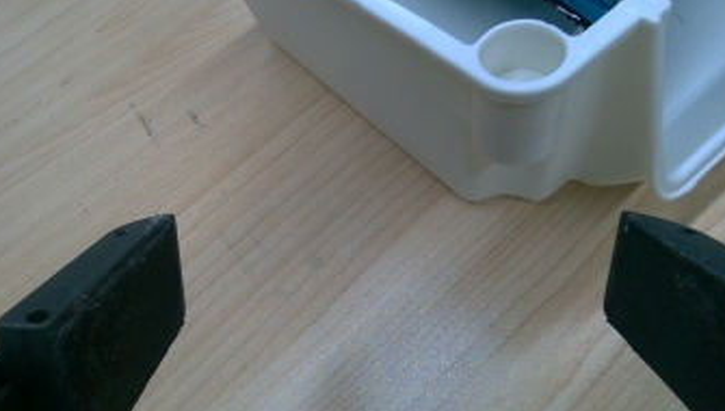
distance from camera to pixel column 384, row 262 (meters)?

It's 0.16 m away.

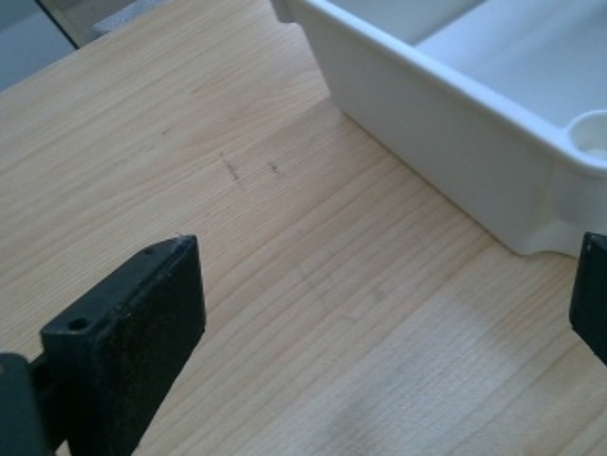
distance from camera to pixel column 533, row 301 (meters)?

It's 0.14 m away.

